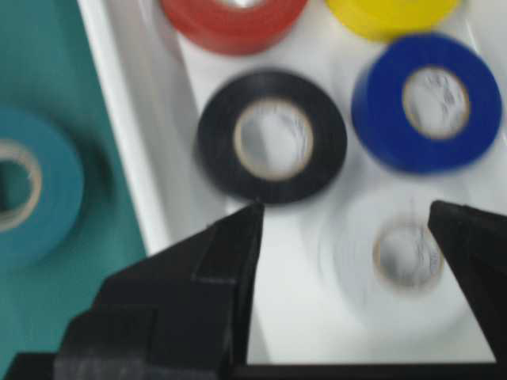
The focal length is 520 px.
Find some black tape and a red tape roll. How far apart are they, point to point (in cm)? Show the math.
Black tape: pixel (252, 87), depth ~ 23.4 cm
Red tape roll: pixel (226, 29), depth ~ 23.9 cm
Offset across the image ~ 3.0 cm
Depth offset = 23.9 - 23.4 = 0.5 cm
Distance = sqrt(offset across the image**2 + depth offset**2) = sqrt(3.0**2 + 0.5**2) = 3.0 cm
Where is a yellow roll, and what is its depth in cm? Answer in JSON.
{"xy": [381, 20], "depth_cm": 25.3}
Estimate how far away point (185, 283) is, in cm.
9.0
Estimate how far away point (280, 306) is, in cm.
25.1
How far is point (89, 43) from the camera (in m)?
0.247
